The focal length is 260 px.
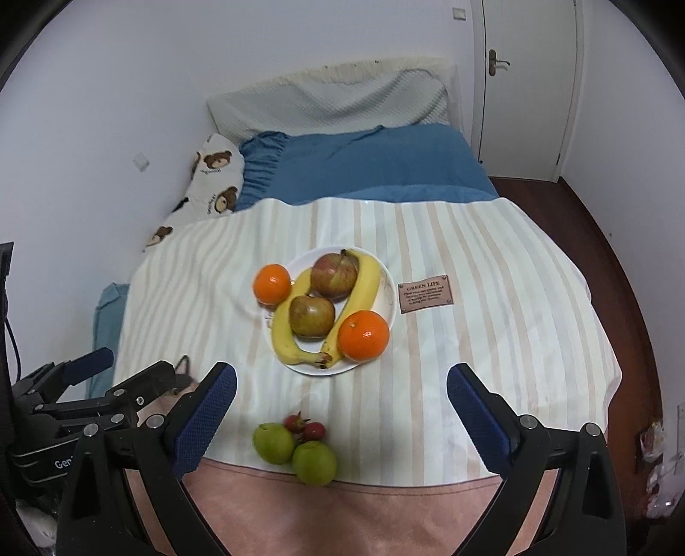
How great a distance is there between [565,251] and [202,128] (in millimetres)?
2496

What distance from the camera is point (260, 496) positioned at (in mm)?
257

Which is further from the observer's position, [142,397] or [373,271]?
[373,271]

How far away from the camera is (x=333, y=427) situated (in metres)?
0.313

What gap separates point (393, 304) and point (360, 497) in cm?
26.4

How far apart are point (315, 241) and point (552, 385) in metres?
0.436

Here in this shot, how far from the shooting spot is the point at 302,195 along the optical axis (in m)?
1.122

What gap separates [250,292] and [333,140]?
1305 millimetres

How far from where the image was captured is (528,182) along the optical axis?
63.78 inches

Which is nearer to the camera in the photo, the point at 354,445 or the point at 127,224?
the point at 354,445

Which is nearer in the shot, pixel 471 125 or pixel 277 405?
pixel 277 405

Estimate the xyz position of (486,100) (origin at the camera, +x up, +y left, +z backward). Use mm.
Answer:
(1276, -982, -1213)

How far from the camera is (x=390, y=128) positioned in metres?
1.361

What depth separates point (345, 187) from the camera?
109.7 cm

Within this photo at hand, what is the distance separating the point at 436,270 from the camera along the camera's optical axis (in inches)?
14.87

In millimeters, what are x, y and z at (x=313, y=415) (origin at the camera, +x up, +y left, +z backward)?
(-168, 35, -329)

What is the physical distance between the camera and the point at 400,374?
1.031 ft
